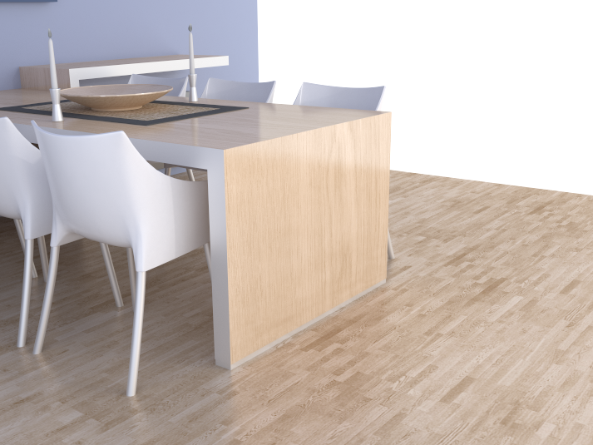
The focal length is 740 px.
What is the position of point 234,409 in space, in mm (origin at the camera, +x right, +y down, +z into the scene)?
(-181, 543, 2127)

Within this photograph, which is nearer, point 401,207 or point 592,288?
point 592,288

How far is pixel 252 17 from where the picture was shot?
5.73 metres

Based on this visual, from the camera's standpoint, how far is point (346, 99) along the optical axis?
339cm

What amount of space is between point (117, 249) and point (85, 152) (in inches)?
61.2

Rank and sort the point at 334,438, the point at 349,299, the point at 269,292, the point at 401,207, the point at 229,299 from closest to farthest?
the point at 334,438 → the point at 229,299 → the point at 269,292 → the point at 349,299 → the point at 401,207

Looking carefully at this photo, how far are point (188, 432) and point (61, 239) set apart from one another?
2.73 ft

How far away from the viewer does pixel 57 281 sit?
316cm

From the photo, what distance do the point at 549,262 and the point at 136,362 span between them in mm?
2023

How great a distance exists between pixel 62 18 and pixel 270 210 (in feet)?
8.58

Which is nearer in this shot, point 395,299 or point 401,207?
point 395,299

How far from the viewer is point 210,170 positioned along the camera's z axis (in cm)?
222

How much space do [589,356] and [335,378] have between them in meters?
0.85

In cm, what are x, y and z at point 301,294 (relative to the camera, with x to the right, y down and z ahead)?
(2, 25, 263)

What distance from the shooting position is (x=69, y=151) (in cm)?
213

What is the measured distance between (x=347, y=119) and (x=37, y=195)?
3.77 feet

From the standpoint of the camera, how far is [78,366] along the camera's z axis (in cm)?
239

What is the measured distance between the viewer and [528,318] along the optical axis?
277 centimetres

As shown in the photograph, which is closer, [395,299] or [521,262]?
[395,299]

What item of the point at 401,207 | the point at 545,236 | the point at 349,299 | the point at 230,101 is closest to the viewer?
the point at 349,299

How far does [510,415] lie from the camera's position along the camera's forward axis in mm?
2110

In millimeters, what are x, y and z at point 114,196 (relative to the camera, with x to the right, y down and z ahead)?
(-537, -76, 2148)

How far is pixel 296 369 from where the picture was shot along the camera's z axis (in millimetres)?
2371
